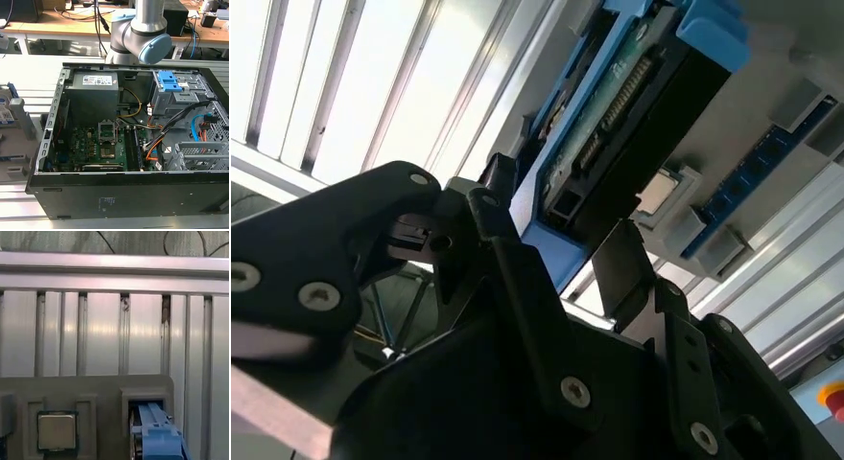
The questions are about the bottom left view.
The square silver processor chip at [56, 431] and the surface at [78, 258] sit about 6 in from each other.
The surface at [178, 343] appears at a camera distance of 11 in.
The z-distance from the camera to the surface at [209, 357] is 11 in.
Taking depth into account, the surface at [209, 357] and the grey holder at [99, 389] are 4 in apart.
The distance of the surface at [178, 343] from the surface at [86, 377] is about 4 in.
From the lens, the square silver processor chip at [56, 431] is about 10 in away.
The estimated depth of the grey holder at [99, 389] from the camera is 11 in.
